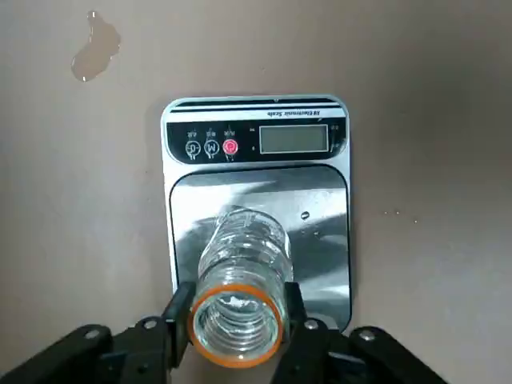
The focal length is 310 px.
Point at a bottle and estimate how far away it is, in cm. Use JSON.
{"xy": [238, 319], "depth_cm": 14.1}
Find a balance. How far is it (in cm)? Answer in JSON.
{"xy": [270, 155], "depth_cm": 24.3}
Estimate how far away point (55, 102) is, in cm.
25.0
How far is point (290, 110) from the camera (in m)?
0.241
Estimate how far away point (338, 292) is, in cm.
25.9
